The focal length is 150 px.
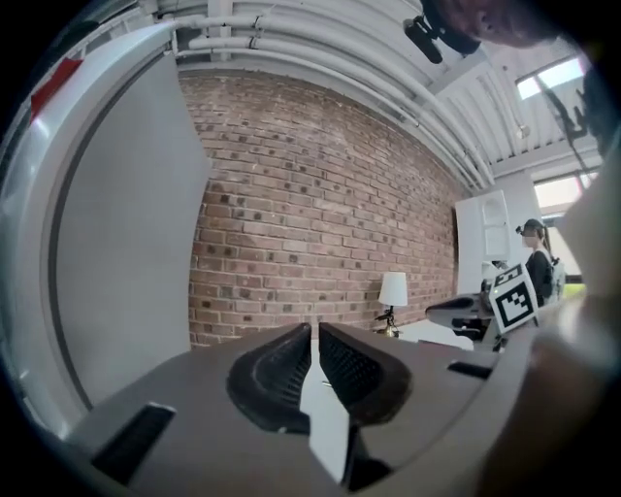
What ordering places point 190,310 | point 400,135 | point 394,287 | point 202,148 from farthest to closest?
point 400,135 → point 394,287 → point 190,310 → point 202,148

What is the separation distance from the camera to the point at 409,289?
91.1 cm

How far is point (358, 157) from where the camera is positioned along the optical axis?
2.761 feet

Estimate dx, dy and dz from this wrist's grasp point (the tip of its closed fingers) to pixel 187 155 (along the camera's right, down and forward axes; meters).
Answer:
(-0.377, -0.329, 0.206)

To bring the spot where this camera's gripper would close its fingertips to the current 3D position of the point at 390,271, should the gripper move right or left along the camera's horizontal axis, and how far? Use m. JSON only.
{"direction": "right", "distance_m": 0.497}

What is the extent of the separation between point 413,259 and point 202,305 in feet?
4.28

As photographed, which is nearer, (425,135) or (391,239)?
(391,239)

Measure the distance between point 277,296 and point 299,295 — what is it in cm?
10.0

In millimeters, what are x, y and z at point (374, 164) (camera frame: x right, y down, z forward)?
(434, -572, 880)

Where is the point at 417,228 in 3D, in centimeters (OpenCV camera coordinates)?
(82.5, -14.7, 97.8)

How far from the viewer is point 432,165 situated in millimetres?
1189

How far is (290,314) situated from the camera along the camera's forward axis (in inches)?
25.49

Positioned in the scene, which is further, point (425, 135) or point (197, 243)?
point (425, 135)

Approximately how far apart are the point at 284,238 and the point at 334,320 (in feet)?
1.62

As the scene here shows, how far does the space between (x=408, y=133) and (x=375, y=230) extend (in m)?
1.26

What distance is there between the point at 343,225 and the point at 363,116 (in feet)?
3.24

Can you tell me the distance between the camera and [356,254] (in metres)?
0.78

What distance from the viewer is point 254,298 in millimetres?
604

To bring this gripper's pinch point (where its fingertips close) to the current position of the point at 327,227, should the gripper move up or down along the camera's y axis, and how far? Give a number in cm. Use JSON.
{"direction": "up", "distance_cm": 15.5}

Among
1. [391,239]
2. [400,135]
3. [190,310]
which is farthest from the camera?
[400,135]

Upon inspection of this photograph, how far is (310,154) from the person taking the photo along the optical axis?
737mm

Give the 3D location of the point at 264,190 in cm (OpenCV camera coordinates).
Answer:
(-22.0, -27.0, 64.8)

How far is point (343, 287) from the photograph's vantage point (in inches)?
29.23

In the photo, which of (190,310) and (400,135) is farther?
(400,135)

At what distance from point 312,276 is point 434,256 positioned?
110.9 cm

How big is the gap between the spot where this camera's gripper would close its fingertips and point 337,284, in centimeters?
65.0

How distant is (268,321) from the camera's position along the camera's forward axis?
61.3 cm
